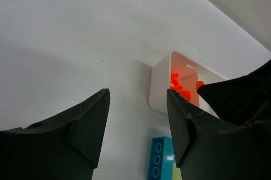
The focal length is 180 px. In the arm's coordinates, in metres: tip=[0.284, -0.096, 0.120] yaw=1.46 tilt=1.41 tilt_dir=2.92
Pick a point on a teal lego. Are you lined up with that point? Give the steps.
Teal lego: pixel (160, 157)
Where the gripper would land if it went straight down: (92, 119)
Gap right in the picture ≈ 0.097 m
Gap up in the picture ≈ -0.045 m
Picture right, in the arm's axes = (cos(yaw), sin(yaw)) = (cos(1.46), sin(1.46)) = (0.111, 0.994)
Picture up, in the arm's axes = (-sin(yaw), cos(yaw)) = (-0.994, 0.111)
Move = gap right × picture right + gap up × picture up = 0.097 × (0.111, 0.994) + (-0.045) × (-0.994, 0.111) = (0.055, 0.091) m
Target = tip + move = (0.284, -0.096) + (0.055, 0.091) = (0.339, -0.005) m
Distance to move = √(0.055² + 0.091²) = 0.106 m
Lined up (within 0.02 m)? 0.106 ≥ 0.02, so no
